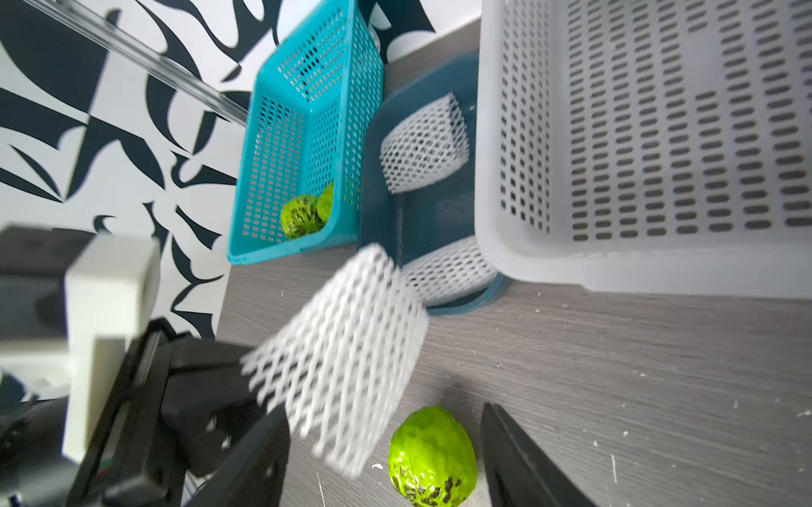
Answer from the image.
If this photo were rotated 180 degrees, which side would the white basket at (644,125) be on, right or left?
left

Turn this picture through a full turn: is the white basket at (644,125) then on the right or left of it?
right

